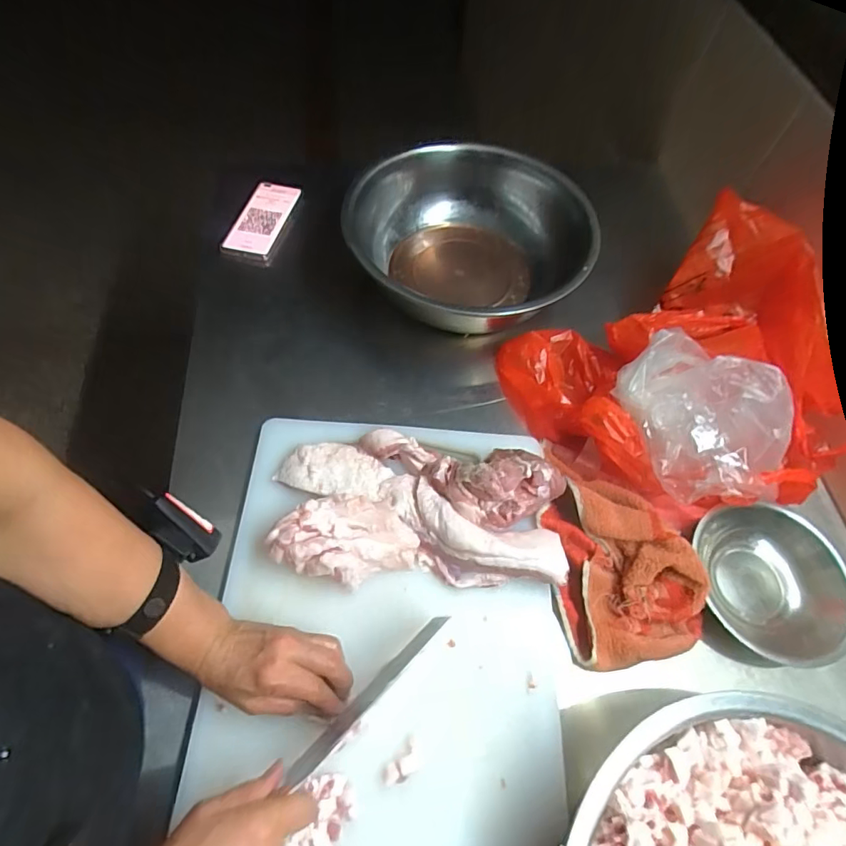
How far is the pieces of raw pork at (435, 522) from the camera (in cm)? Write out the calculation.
Edges: (266, 538), (562, 542)
Real size ≈ 31.0 cm
Size in the image = √((562 − 266)² + (542 − 538)²) = 296 px
Focal length ≈ 480 px
Depth = focal length × real size / size in the image = 480 × 31.0 / 296 = 50.3 cm
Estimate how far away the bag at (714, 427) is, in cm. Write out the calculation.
Edges: (613, 395), (792, 395)
Real size ≈ 19.0 cm
Size in the image = 792 − 613 = 179 px
Depth = focal length × real size / size in the image = 480 × 19.0 / 179 = 50.9 cm
